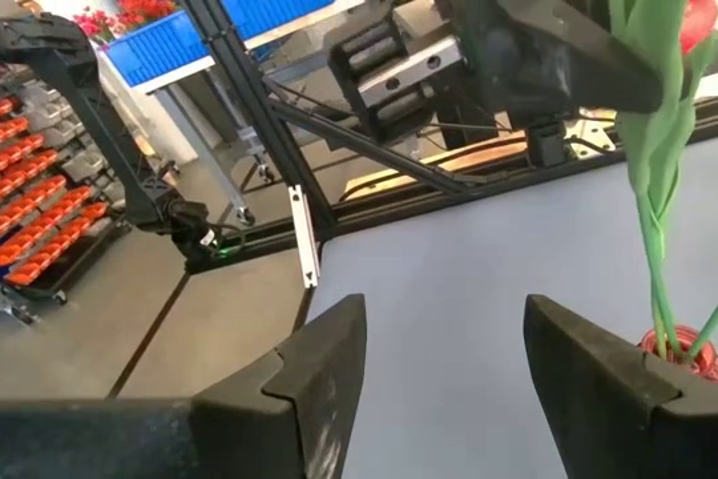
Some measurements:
Query: Lateral offset, tool tip to the red vase near (x=708, y=366) in cm? Count right as positive.
Result: 14.7
Query: Tool tip moves 5 cm along its heading. Still short of the red vase near (x=708, y=366) afterwards?
Result: Yes
